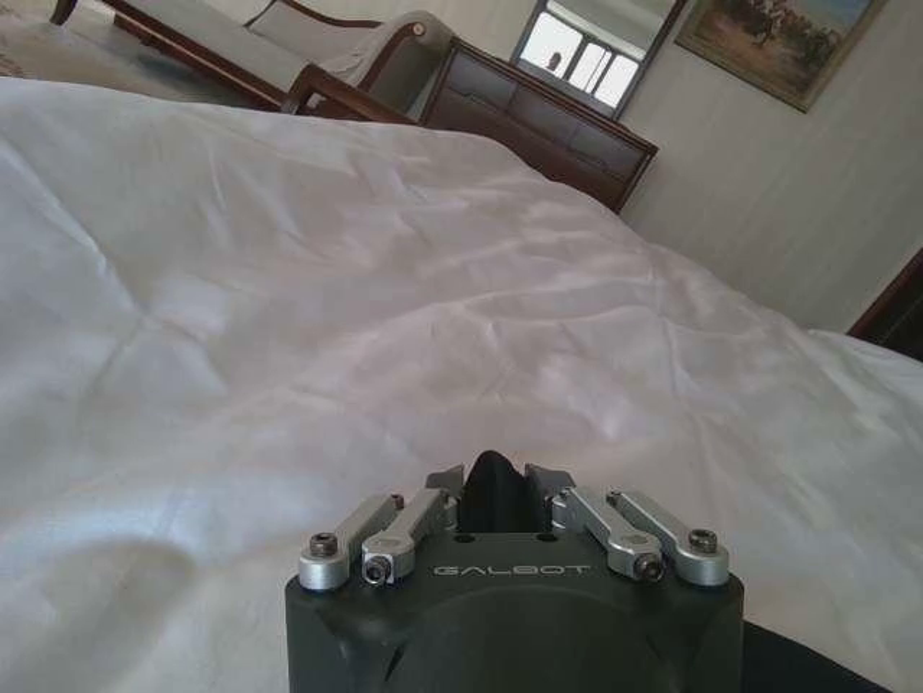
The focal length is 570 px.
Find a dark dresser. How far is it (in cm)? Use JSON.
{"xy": [485, 97], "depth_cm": 284.6}
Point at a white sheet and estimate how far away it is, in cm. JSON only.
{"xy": [270, 318], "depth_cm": 27.4}
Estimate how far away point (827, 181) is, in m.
3.081
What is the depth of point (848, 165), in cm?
303.3
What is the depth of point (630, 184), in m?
2.852
